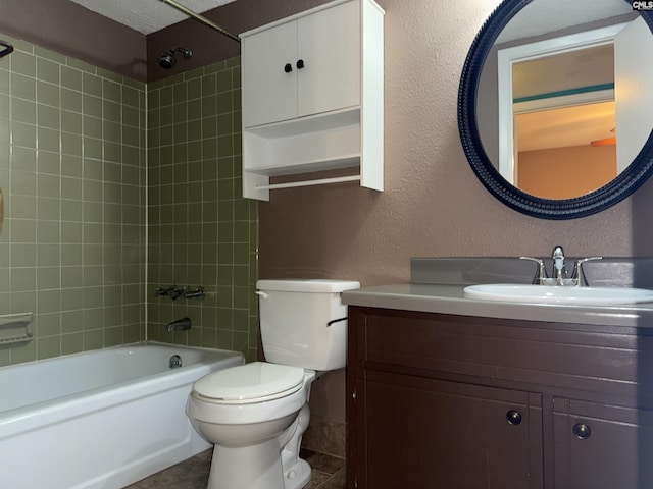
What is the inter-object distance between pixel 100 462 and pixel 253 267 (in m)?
1.09

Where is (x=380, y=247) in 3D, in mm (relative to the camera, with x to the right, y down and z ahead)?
(233, 11, 2092)

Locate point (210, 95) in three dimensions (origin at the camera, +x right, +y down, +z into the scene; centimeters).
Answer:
(-64, -83, 266)

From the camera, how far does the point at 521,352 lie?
1246 millimetres

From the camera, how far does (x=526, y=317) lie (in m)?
1.23

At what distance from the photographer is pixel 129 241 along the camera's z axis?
2816mm

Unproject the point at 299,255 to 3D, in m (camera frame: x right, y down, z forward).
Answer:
(-0.13, 0.05, 2.35)

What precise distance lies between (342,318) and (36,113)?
6.00 ft

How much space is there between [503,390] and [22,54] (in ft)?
8.44

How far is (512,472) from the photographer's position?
1265mm

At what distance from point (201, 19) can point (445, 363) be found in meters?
1.87

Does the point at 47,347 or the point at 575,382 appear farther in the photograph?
the point at 47,347

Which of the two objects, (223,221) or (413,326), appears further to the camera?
(223,221)

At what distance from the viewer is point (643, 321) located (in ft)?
3.62

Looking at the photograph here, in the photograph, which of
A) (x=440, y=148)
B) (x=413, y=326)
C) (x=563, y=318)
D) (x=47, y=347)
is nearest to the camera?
(x=563, y=318)

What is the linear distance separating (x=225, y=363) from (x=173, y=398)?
32cm

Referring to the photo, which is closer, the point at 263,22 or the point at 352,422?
the point at 352,422

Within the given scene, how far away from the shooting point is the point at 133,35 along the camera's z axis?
2.88 meters

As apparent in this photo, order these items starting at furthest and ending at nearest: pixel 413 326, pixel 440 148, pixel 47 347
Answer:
pixel 47 347 → pixel 440 148 → pixel 413 326

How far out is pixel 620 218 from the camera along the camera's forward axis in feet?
5.30

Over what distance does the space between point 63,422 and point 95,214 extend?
4.13 feet

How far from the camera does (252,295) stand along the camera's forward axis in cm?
251

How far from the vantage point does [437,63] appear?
195 centimetres
